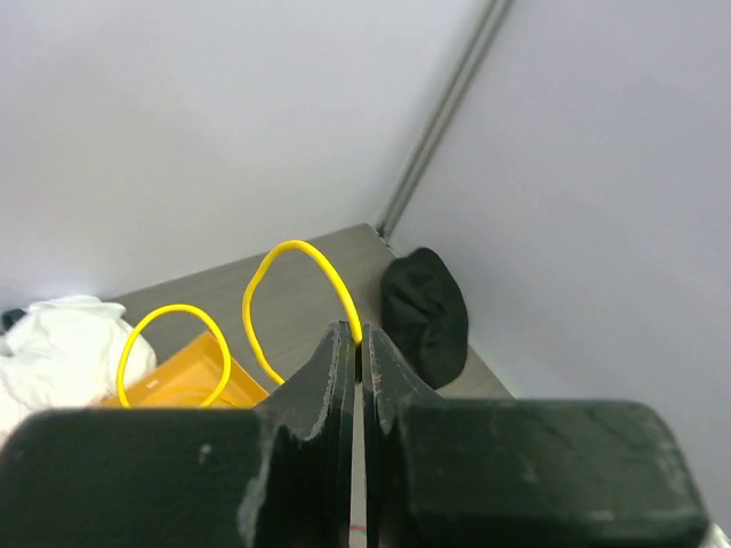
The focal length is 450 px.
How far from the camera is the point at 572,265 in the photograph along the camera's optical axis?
699 mm

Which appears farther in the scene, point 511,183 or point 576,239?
point 511,183

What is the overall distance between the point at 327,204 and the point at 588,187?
17.05 inches

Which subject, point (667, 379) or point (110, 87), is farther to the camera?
point (667, 379)

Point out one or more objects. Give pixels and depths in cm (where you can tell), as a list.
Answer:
- floppy black cap [425, 313]: 78.1 cm
- thin yellow cable [299, 246]
- crumpled white cloth [46, 332]: 54.1 cm

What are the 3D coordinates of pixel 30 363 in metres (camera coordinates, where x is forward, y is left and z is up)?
(0.513, 0.389, -0.101)

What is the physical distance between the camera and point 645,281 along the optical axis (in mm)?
624

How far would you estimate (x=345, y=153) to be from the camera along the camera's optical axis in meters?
0.741

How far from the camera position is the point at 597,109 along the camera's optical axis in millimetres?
604

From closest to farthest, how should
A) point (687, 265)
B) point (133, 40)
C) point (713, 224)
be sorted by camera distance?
point (133, 40)
point (713, 224)
point (687, 265)

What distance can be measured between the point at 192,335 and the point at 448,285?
1.521 ft

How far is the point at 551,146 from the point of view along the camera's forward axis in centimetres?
66.8

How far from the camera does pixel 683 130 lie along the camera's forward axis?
539 millimetres

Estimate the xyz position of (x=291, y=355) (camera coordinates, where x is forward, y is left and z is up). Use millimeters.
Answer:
(706, 118, -125)

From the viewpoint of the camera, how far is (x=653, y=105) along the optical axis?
0.555 m

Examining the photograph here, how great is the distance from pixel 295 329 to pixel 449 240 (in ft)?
1.143

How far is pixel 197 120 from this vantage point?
20.71 inches

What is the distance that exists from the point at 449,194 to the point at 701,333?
1.472 ft
